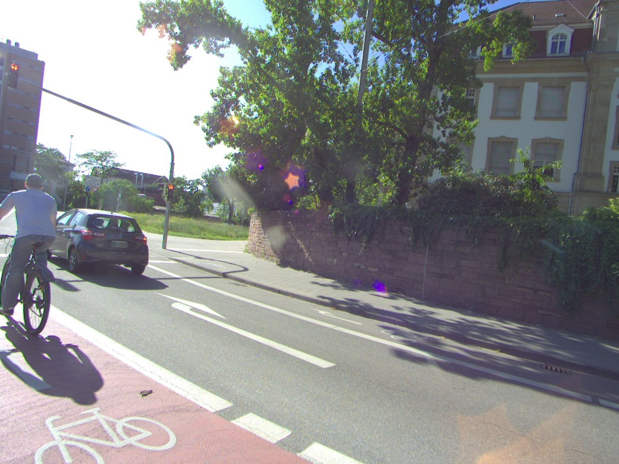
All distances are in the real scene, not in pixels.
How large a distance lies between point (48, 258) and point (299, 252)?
11.4 metres

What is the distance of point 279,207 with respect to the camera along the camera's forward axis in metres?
18.5

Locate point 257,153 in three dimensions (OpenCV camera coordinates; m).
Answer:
(-2.33, -3.36, 17.20)

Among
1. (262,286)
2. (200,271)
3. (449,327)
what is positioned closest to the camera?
(449,327)

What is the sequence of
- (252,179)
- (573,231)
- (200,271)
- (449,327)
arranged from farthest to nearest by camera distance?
(252,179) → (200,271) → (573,231) → (449,327)

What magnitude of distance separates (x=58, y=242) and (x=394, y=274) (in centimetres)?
923

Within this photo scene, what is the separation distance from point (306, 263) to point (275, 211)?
5.35 meters

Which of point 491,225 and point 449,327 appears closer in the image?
point 449,327

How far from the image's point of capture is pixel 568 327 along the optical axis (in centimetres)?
867

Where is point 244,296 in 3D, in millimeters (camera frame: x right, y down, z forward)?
(-1563, 1500, 9167)

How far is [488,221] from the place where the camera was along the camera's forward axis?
9.91 meters

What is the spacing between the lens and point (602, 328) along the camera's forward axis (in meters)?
8.34

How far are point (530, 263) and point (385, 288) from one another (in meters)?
4.27

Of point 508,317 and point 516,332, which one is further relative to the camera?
point 508,317

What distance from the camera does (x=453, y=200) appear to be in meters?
10.9

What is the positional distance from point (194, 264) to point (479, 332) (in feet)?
32.6

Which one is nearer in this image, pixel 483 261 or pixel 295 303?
pixel 295 303

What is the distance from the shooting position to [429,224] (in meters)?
11.0

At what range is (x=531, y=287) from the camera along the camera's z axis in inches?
364

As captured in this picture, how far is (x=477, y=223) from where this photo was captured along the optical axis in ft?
33.2

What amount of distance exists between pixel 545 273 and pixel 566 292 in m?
0.58

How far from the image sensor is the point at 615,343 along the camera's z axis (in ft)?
26.1

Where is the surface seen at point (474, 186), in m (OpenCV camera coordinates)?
(4.68, -1.24, 10.77)
